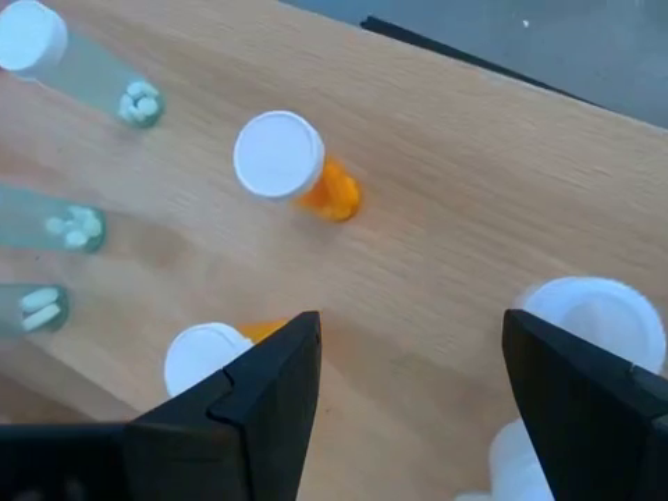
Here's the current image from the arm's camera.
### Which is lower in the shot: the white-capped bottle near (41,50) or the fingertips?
The fingertips

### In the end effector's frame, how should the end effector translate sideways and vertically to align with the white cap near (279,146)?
Left by 3.9 cm / up by 3.8 cm

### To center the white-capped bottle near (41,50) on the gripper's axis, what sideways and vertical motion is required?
Left by 12.6 cm / up by 6.6 cm

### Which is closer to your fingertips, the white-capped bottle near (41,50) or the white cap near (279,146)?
The white cap

